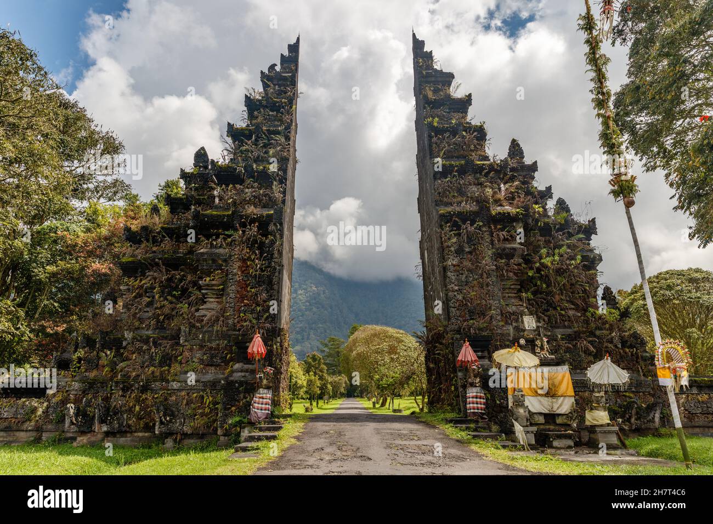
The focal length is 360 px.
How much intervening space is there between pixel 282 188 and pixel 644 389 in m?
15.7

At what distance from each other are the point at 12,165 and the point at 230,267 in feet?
33.3

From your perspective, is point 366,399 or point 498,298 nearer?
point 498,298

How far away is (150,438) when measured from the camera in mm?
10961

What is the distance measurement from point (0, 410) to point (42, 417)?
1579 millimetres

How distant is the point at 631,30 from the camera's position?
15.7 meters

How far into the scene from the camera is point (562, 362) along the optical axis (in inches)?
404

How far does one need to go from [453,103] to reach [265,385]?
55.4 feet

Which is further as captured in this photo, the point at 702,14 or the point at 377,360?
the point at 377,360

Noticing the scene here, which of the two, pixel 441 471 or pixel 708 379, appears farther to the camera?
pixel 708 379

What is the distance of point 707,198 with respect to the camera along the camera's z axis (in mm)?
12898

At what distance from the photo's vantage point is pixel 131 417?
36.0 feet

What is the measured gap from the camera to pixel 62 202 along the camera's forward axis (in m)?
19.3

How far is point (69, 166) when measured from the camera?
2466cm

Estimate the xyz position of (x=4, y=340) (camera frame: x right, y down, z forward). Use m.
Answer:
(-17.20, 3.82, 17.58)

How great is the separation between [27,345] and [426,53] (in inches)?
1096

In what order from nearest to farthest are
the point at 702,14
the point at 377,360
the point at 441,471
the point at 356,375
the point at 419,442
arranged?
the point at 441,471 → the point at 419,442 → the point at 702,14 → the point at 356,375 → the point at 377,360

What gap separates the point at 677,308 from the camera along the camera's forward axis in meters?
24.2

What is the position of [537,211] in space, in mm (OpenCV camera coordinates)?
(8441, -2344, 16797)

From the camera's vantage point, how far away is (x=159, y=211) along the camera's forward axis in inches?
747

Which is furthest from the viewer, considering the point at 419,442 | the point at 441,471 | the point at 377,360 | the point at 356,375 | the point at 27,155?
the point at 377,360

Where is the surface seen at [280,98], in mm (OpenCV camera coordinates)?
(-4453, -9596, 21078)

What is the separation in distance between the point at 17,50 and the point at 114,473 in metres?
17.8
